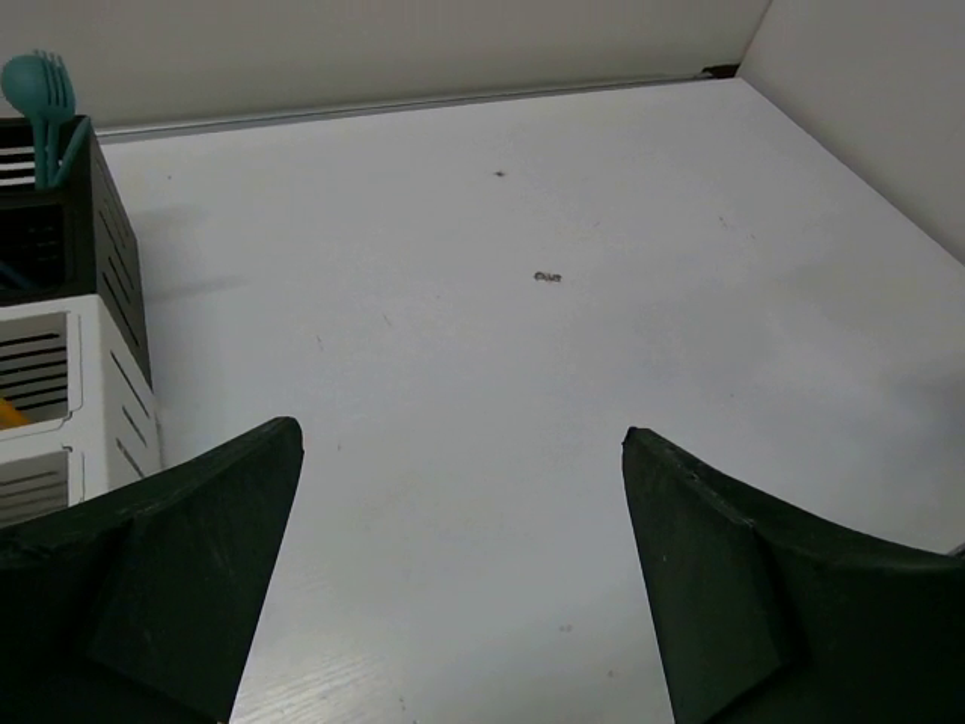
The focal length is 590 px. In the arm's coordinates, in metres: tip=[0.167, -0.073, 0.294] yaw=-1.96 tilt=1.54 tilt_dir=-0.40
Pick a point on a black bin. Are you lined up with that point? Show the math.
Black bin: at (59, 211)
Going straight down, the gripper lands at: (399, 668)
Error right in the picture ≈ -0.252 m
Error up in the picture ≈ 0.238 m
Picture right, in the arm's axes = (cos(yaw), sin(yaw)) = (cos(-1.96), sin(-1.96)) = (-0.379, -0.925)
Picture up, in the arm's axes = (-sin(yaw), cos(yaw)) = (0.925, -0.379)
Move = error right × picture right + error up × picture up = -0.252 × (-0.379, -0.925) + 0.238 × (0.925, -0.379) = (0.316, 0.143) m
Goal = tip + move = (0.167, -0.073) + (0.316, 0.143) = (0.483, 0.070) m
Length of the move = √(0.316² + 0.143²) = 0.347 m
Lined up (within 0.02 m)? 0.347 ≥ 0.02, so no
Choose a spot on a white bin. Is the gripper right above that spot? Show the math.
White bin: at (74, 392)
Going straight down, the gripper lands at: (399, 668)
Error right in the picture ≈ -0.186 m
Error up in the picture ≈ 0.099 m
Picture right, in the arm's axes = (cos(yaw), sin(yaw)) = (cos(-1.96), sin(-1.96)) = (-0.379, -0.925)
Picture up, in the arm's axes = (-sin(yaw), cos(yaw)) = (0.925, -0.379)
Move = error right × picture right + error up × picture up = -0.186 × (-0.379, -0.925) + 0.099 × (0.925, -0.379) = (0.162, 0.135) m
Goal = tip + move = (0.167, -0.073) + (0.162, 0.135) = (0.329, 0.062) m
Length of the move = √(0.162² + 0.135²) = 0.211 m
Lined up (within 0.02 m)? 0.211 ≥ 0.02, so no
